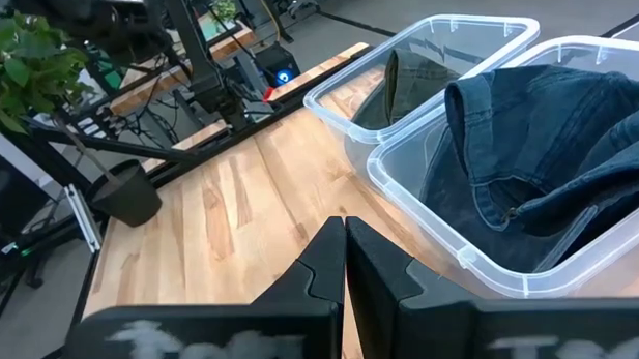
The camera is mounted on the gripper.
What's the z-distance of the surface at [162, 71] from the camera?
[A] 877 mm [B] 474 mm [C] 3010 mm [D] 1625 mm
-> [D] 1625 mm
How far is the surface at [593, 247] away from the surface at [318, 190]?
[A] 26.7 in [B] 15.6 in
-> [B] 15.6 in
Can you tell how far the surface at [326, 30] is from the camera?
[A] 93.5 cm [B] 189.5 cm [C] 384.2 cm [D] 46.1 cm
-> [C] 384.2 cm
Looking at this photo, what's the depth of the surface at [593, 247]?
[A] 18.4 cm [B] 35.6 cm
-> [A] 18.4 cm
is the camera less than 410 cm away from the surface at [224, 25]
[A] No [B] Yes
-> [B] Yes
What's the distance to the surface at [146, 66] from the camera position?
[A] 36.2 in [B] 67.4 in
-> [B] 67.4 in
